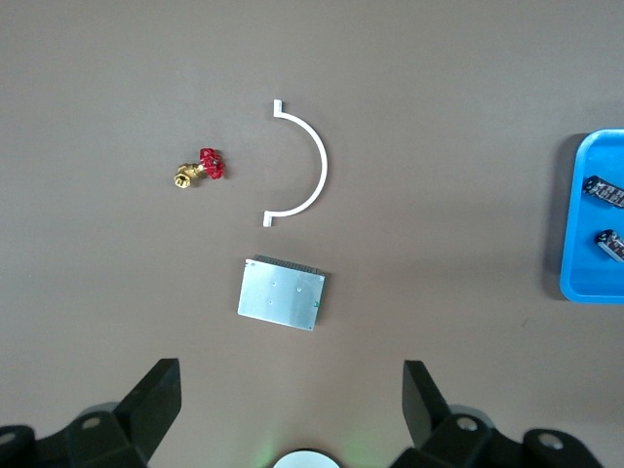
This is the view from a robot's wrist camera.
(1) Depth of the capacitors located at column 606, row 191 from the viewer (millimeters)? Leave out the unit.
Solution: 549
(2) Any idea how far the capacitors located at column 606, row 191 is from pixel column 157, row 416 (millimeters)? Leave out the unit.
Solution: 653
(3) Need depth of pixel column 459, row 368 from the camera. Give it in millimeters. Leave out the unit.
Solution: 654
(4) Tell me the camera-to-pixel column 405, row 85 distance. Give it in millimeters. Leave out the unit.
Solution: 571
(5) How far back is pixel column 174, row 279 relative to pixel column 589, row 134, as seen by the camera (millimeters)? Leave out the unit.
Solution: 118
